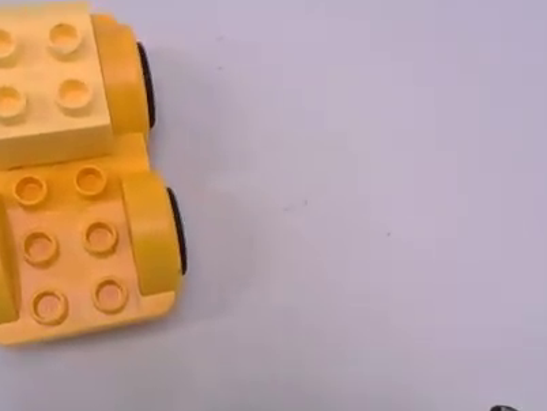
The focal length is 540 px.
Query: Which sits in front relative to the camera, the spot at pixel (384, 406) or the pale yellow block near (37, 80)?
Result: It looks like the pale yellow block near (37, 80) is nearer.
Query: Can you tell how far the spot at pixel (188, 144) is from the camera? A rough figure will do.
Result: 18 cm, roughly.
Query: How long would a straight line from the spot at pixel (104, 189) to the pale yellow block near (37, 80) be? A rough figure will do.
Result: Somewhere around 3 cm.
